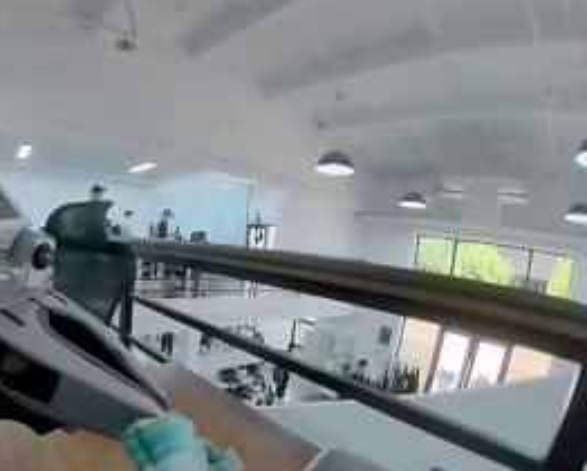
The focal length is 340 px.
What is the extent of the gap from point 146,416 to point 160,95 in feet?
15.548

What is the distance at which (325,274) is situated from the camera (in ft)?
2.143

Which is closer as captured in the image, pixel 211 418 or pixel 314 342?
pixel 211 418

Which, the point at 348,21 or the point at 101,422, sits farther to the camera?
the point at 348,21

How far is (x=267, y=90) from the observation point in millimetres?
5299

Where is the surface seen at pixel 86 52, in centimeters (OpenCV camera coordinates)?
(-222.5, -229.4, 334.0)

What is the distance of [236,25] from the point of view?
3.727 m

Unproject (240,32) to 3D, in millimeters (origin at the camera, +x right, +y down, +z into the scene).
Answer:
(-494, -2467, 3935)

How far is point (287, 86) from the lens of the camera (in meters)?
5.063

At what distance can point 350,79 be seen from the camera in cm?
479.4

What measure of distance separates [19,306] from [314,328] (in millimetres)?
8113

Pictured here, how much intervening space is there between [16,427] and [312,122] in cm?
639.7

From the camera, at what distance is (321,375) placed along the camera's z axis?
67.2 cm

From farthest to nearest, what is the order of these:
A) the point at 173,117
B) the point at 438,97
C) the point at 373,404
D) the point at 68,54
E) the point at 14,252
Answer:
the point at 438,97 > the point at 173,117 > the point at 68,54 > the point at 373,404 > the point at 14,252

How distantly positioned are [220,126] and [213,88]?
55.3 centimetres

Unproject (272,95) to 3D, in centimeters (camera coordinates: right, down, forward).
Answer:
(-25.0, -215.9, 526.7)

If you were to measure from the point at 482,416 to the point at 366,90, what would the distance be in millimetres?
4468

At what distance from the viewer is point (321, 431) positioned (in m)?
2.164

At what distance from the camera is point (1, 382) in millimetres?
105

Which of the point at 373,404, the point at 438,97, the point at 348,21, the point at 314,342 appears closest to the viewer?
the point at 373,404

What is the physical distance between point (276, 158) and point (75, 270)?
5.042 metres

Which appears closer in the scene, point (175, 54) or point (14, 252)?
point (14, 252)

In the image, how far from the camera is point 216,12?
12.017 feet
